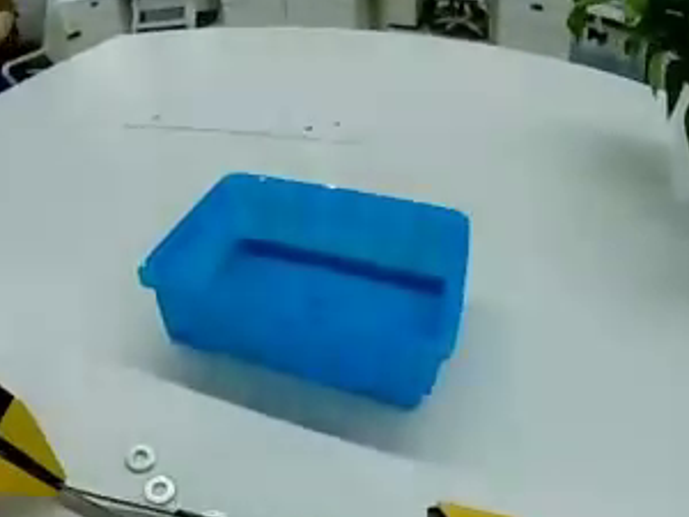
**Which one is farther, camera-wise: the point at <414, 315> or the point at <120, 116>? Tell me briefly.**
The point at <120, 116>, it's more distant.

**Check if the point at <37, 97> is closer to camera than the point at <375, 226>. Answer yes or no.**
No.

**Compute the depth of the point at <28, 28> in camera coordinates. Tell me briefly.**
It's roughly 67.8 inches from the lens.

